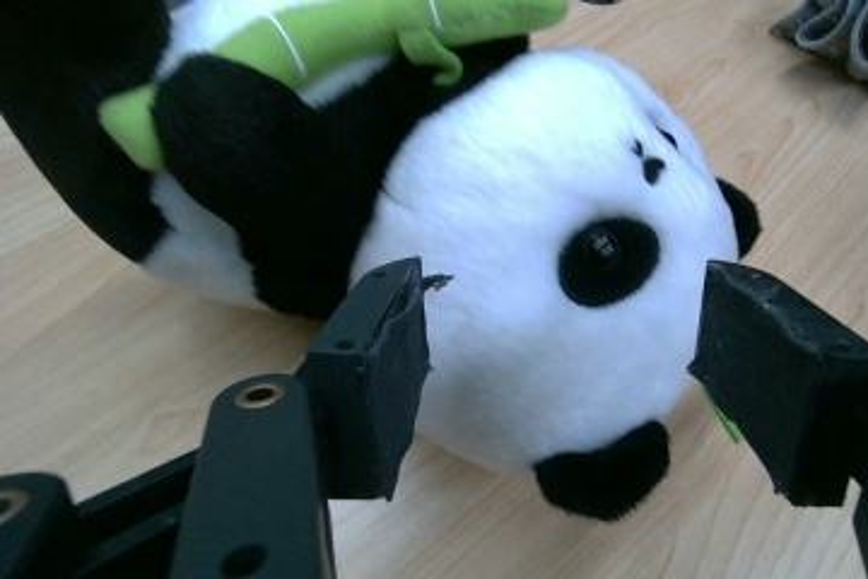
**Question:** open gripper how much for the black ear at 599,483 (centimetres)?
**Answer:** 1.8

